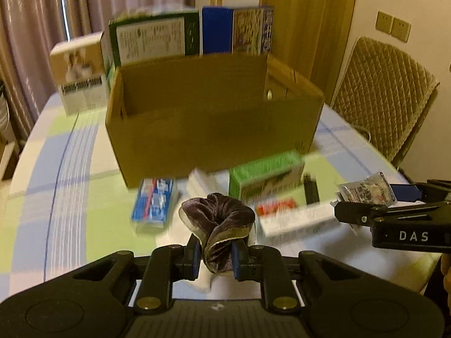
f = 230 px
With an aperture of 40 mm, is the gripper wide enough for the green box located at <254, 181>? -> nope
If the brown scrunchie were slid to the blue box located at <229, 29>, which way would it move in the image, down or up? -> up
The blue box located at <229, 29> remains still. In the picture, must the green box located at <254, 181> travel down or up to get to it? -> up
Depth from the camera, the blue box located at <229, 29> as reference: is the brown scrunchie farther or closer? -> closer
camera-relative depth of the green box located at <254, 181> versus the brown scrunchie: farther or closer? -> farther
